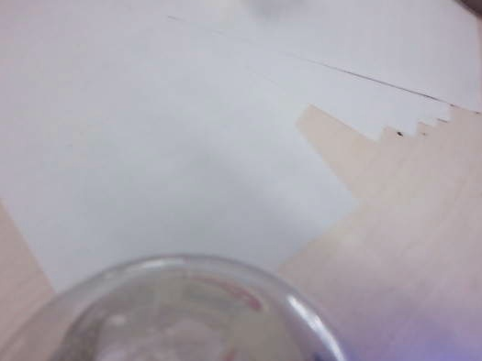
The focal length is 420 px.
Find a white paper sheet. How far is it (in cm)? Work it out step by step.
Position in the image: (125, 145)
Endpoints: (4, 203), (240, 66)
Apparent size = sqrt((240 - 4)^2 + (203 - 66)^2) = 273 px
Actual size ≈ 20.7 cm
Depth = focal length * actual size / apparent size = 420 * 20.7 / 273 = 31.8 cm
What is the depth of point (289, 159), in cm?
32.5
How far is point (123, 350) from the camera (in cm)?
24.5
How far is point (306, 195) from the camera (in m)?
0.316
